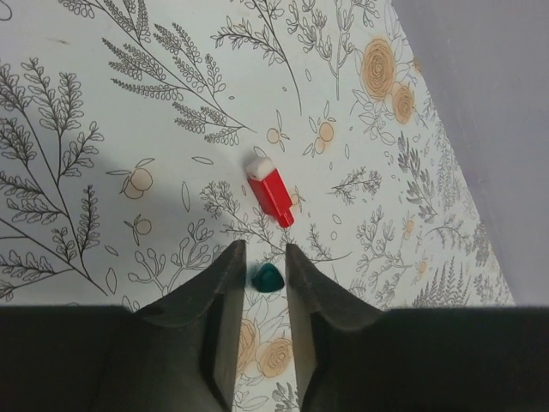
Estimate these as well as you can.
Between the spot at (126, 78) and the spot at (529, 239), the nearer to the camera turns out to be the spot at (126, 78).
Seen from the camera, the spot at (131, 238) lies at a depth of 142 millimetres.
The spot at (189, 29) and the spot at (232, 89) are 31 millimetres apart.
